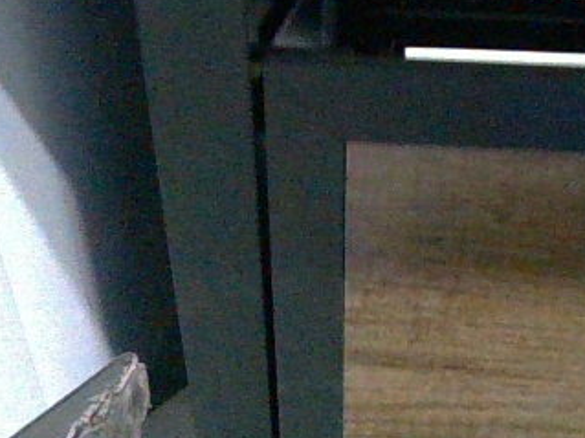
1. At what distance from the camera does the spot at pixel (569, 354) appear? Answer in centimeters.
The camera is 28.4 centimetres from the spot at pixel (569, 354).
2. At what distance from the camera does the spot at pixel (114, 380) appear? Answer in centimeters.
The camera is 9.2 centimetres from the spot at pixel (114, 380).
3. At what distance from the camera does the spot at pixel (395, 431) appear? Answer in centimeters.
The camera is 32.2 centimetres from the spot at pixel (395, 431).
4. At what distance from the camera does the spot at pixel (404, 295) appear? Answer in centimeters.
The camera is 27.9 centimetres from the spot at pixel (404, 295).
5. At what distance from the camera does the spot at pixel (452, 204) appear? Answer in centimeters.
The camera is 25.4 centimetres from the spot at pixel (452, 204).
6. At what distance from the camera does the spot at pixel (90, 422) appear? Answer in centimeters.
The camera is 8.5 centimetres from the spot at pixel (90, 422).
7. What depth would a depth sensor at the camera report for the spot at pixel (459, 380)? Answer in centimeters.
It's about 30.0 centimetres away.
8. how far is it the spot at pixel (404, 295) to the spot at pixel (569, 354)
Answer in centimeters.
I get 7.3 centimetres.
